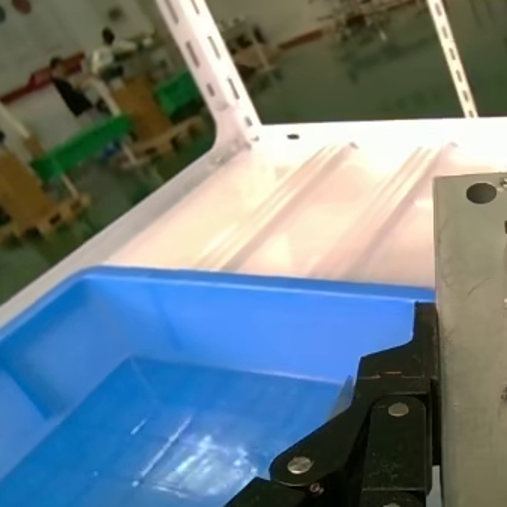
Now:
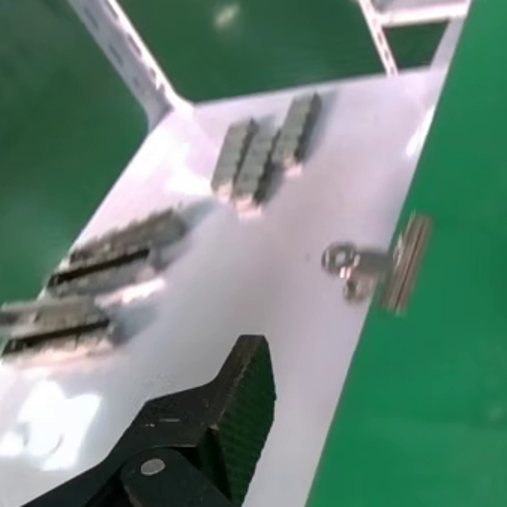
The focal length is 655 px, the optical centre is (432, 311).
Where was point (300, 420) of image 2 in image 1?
out of view
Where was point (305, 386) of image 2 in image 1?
out of view
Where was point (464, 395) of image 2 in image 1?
out of view
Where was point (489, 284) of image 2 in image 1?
out of view
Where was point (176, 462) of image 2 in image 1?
on the gripper
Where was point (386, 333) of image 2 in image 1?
out of view
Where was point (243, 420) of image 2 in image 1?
on the gripper
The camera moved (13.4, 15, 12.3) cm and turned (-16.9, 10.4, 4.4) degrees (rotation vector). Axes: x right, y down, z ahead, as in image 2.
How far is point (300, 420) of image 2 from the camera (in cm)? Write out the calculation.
In image 1: out of view, so can't triangulate
Depth ≈ 46.7 cm
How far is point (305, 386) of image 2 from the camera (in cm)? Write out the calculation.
In image 1: out of view, so can't triangulate
Depth ≈ 48.6 cm
